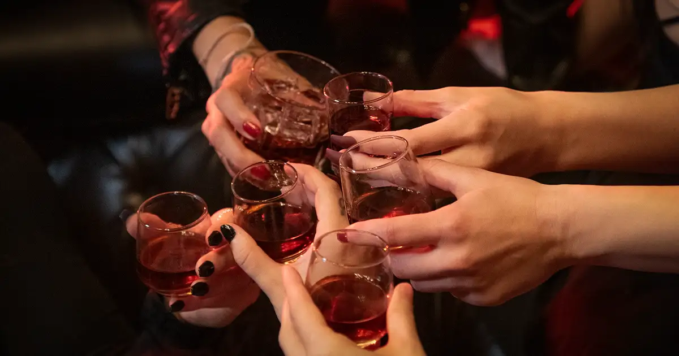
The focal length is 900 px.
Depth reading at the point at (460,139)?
The distance between the lens and the point at (460,139) is 62.8 centimetres.

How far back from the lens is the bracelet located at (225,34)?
The z-distance from the camera to the bracelet located at (225,34) is 89.8 centimetres.

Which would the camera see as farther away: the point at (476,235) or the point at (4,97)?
When the point at (476,235) and the point at (4,97) are compared by camera distance, the farther is the point at (4,97).

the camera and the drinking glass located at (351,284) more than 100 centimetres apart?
No.

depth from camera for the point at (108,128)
The z-distance from the camera to the point at (108,128) is 96.2 centimetres.

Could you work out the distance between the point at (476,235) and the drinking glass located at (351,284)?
A straight line from the point at (476,235) to the drinking glass located at (351,284) would be 8.9 centimetres long.

